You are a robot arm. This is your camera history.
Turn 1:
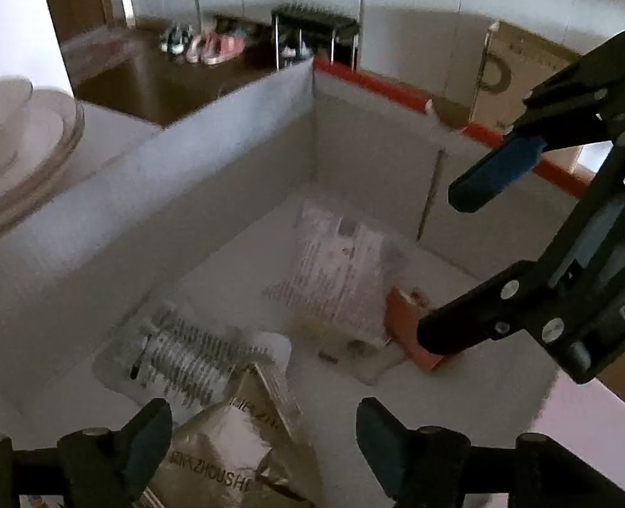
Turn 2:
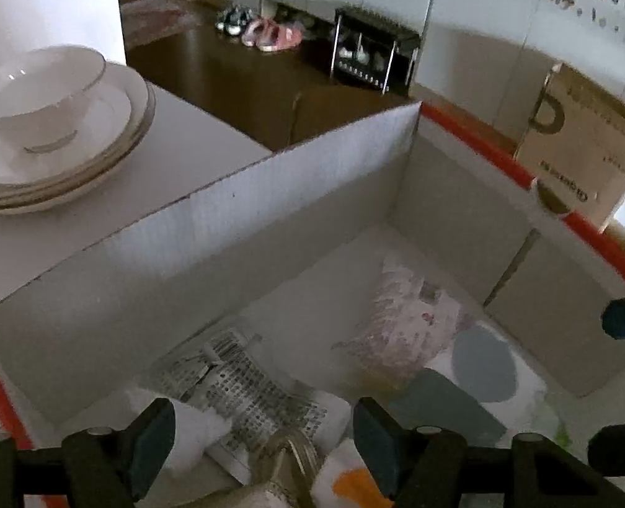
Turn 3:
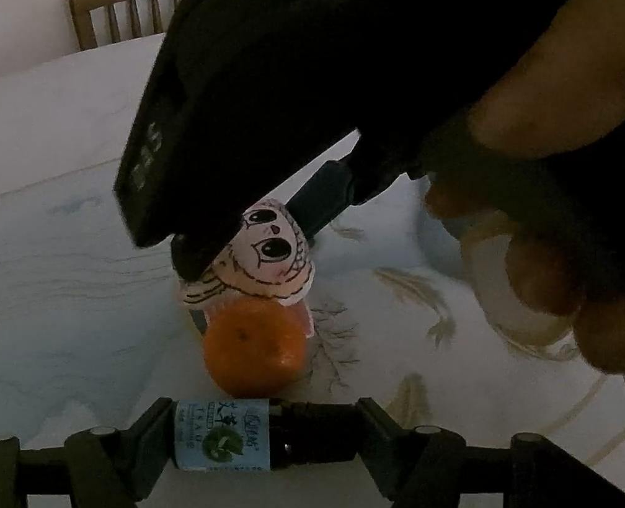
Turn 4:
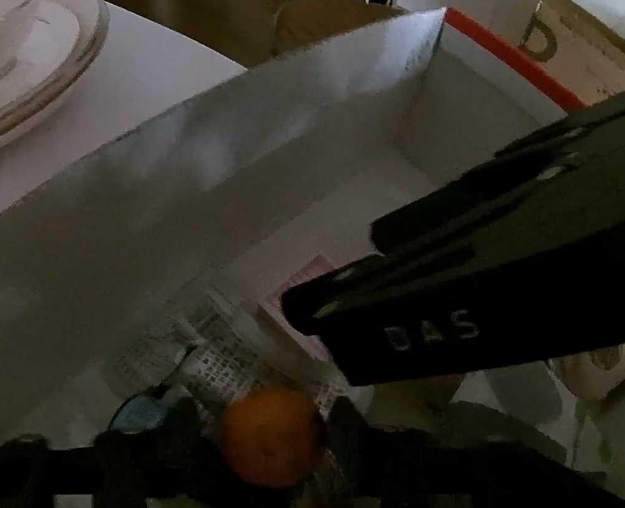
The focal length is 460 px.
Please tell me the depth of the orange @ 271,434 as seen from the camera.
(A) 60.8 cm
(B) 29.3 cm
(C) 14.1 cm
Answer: C
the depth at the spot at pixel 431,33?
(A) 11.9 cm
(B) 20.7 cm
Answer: B
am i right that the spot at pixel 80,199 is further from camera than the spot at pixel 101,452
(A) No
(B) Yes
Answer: B
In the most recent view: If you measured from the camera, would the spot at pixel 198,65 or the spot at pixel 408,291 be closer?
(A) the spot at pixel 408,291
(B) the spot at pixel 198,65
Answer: A
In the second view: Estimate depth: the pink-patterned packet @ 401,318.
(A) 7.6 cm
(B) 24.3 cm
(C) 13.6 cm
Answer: B
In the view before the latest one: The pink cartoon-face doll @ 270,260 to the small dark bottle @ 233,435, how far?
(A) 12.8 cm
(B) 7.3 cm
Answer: B
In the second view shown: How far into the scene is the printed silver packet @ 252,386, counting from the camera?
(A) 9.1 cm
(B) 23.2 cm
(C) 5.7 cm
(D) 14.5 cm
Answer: B
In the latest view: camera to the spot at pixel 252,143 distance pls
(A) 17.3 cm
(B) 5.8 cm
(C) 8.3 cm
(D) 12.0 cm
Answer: A
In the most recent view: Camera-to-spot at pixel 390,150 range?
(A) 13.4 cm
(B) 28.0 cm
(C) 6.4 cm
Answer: B
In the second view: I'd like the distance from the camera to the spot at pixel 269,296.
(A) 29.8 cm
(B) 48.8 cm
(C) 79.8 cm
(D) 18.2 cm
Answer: A
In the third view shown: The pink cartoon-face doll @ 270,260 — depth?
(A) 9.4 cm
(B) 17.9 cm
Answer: B
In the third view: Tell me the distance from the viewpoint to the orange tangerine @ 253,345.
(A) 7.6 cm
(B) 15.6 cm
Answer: B
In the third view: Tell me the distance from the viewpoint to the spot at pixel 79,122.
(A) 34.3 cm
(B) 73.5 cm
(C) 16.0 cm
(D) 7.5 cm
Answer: A
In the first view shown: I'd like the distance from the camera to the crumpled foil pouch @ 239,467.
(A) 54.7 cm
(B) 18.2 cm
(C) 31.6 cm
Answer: B
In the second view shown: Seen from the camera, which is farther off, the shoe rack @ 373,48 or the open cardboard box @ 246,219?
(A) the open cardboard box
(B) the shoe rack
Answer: B
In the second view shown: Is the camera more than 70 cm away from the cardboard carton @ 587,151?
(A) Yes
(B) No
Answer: A
